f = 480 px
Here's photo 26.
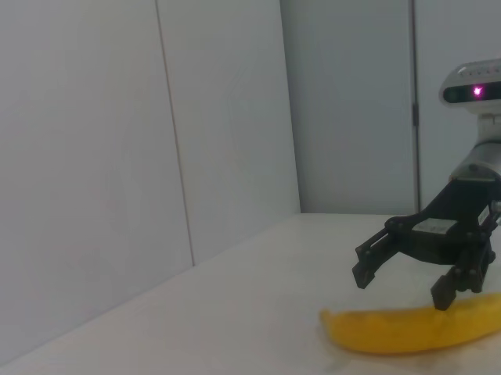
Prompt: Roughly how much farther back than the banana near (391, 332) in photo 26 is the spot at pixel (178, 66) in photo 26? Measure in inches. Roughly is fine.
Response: That's about 11 inches.

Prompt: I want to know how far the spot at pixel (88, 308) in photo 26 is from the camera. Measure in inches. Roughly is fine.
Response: Close to 23 inches.

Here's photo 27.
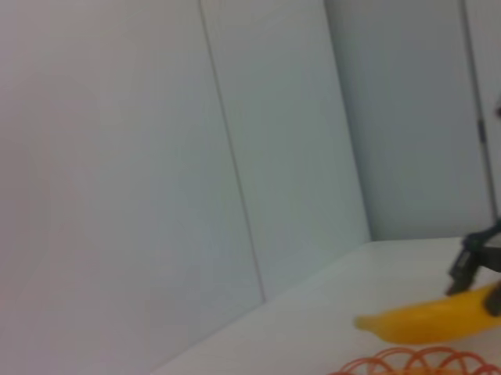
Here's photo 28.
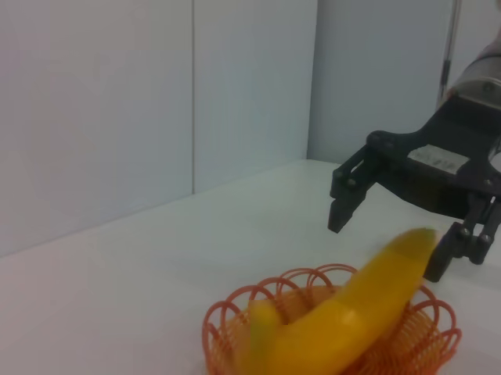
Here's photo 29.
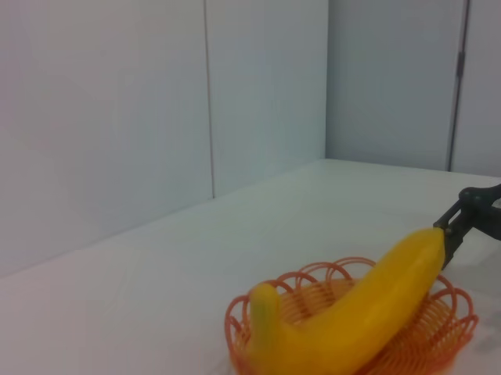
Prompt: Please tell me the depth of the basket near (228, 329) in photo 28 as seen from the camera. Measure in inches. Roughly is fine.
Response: About 12 inches from the camera.

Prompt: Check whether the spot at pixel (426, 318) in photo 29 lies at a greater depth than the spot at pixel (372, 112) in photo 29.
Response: No

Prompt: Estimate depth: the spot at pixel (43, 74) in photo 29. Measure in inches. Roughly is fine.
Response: Close to 19 inches.

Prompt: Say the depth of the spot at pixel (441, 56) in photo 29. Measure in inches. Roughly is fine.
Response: Approximately 34 inches.

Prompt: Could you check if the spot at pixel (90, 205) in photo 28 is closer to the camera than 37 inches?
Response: Yes

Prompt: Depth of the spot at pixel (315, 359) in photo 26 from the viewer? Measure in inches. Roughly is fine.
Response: Roughly 17 inches from the viewpoint.

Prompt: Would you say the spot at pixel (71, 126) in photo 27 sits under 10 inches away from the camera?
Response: No

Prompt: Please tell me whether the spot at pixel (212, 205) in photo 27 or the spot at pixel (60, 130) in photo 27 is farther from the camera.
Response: The spot at pixel (212, 205) in photo 27 sits farther back.

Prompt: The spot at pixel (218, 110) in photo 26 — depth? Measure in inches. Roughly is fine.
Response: The spot at pixel (218, 110) in photo 26 sits about 31 inches away.

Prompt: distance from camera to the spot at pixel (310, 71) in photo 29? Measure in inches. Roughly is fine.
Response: 36 inches, roughly.

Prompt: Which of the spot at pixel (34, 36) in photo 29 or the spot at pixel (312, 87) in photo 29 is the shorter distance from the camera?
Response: The spot at pixel (34, 36) in photo 29 is closer to the camera.

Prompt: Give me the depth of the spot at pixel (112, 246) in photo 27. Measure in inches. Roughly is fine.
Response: It's about 22 inches away.

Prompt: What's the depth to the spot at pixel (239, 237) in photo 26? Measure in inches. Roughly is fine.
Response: Close to 34 inches.

